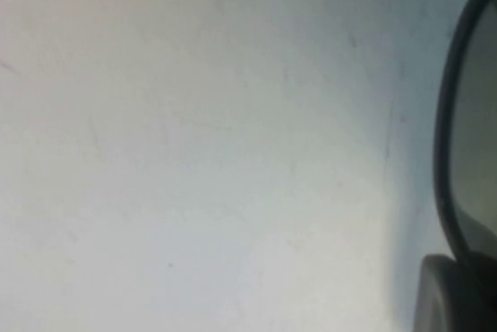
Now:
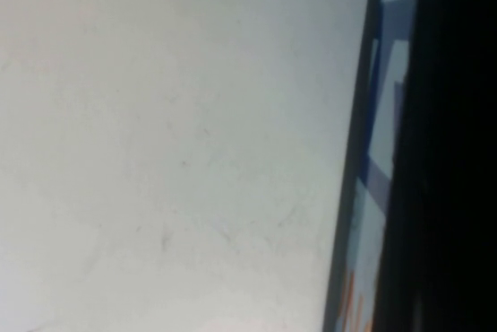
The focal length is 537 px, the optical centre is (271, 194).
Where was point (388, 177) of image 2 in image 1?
moved
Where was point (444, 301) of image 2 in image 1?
on the gripper
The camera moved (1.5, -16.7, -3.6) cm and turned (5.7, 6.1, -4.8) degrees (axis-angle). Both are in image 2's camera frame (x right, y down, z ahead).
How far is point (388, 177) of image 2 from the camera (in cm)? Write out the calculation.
Same point in image 1: it moved, so can't triangulate
Depth by eye ≈ 11.1 cm
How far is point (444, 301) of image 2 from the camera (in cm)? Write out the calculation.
Same point in image 1: it moves with the camera, so can't triangulate
Depth by eye ≈ 9.8 cm
